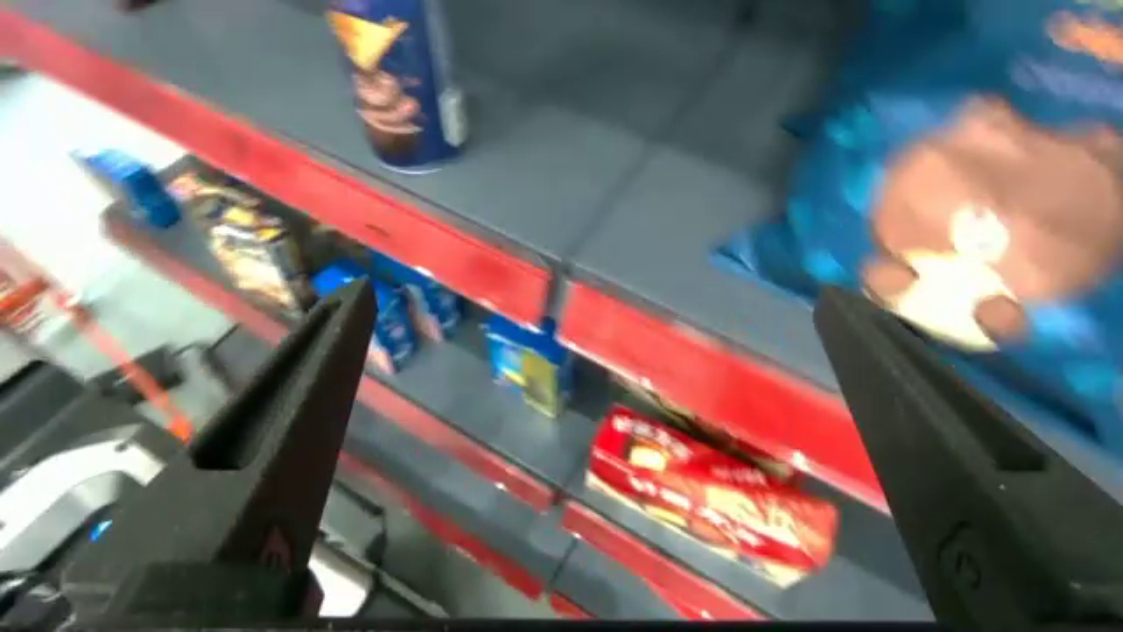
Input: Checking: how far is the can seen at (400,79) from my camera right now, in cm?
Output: 31.5 centimetres
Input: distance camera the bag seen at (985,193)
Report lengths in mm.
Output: 229 millimetres
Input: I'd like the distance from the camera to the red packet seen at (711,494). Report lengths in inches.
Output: 21.9 inches
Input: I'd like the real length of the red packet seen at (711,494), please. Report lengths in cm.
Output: 24.1 centimetres
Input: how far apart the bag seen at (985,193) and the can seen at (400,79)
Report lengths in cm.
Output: 28.5 centimetres
